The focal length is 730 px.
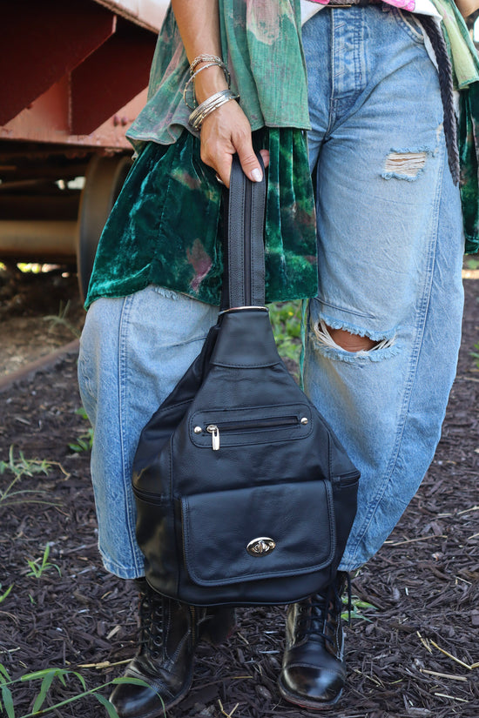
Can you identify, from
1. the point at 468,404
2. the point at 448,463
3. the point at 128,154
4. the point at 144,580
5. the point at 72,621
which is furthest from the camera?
the point at 128,154

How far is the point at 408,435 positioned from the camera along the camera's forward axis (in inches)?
56.4

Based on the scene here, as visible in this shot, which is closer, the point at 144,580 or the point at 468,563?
the point at 144,580

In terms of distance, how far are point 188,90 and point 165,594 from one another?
2.83ft

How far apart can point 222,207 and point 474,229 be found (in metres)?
0.50

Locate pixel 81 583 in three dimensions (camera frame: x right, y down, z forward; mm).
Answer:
(-408, 580, 1880)

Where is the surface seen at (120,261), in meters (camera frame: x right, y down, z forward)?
(-0.21, -0.17, 1.26)

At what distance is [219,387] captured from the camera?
120 centimetres

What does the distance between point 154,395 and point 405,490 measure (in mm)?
553

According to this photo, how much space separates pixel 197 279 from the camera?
1253 mm

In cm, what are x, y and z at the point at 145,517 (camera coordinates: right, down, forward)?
(-16, 27, 123)

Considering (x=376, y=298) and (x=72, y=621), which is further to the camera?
(x=72, y=621)

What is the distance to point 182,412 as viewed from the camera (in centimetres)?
125

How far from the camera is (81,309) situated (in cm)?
482

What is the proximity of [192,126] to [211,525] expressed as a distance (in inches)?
26.3

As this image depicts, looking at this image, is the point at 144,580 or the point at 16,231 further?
the point at 16,231

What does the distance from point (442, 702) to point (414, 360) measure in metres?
0.67

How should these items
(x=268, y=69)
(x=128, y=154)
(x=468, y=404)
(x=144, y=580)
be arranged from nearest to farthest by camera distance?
(x=268, y=69) → (x=144, y=580) → (x=468, y=404) → (x=128, y=154)

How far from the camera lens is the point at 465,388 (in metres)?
3.29

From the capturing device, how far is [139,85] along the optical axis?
2.88m

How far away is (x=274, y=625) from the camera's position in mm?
1675

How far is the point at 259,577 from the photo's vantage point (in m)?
1.22

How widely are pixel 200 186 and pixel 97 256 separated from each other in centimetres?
23
